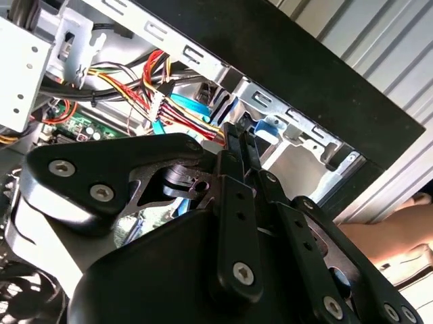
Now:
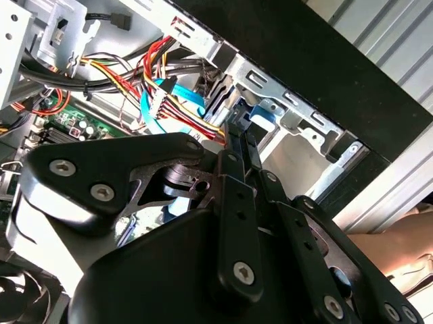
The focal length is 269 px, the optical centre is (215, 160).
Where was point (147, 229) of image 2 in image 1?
[154, 228]
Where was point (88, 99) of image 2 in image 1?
[94, 106]
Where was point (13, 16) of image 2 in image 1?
[33, 48]
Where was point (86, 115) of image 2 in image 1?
[92, 122]
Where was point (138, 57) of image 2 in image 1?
[141, 64]
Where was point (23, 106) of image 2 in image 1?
[33, 117]
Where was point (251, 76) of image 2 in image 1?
[256, 96]
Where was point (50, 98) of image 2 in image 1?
[57, 106]
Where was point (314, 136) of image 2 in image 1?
[315, 147]
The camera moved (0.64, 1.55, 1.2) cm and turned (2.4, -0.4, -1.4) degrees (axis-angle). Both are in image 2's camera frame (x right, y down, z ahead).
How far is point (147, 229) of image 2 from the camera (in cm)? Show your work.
Same point in image 1: (154, 228)
Lens distortion: small
Corrected for the turn = (154, 228) rotated by (-2.4, 0.4, 1.4) degrees = (153, 238)
Disparity in y = 238 - 229 = 9 px, too small to triangulate
Depth by eye ≈ 38.4 cm
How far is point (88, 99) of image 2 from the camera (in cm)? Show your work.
Same point in image 1: (94, 106)
Lens distortion: small
Corrected for the turn = (94, 106) rotated by (-2.4, 0.4, 1.4) degrees = (98, 115)
Disparity in y = 115 - 99 = 16 px
Pixels from centre = 115 - 160 = -45 px
Depth = (focal length * move down - pixels from centre * move ahead) / disparity = (269 * 1.55 - (-45) * 1.2) / 16 = (416.95 - (-54)) / 16 = 470.95 / 16 = 29.4 cm
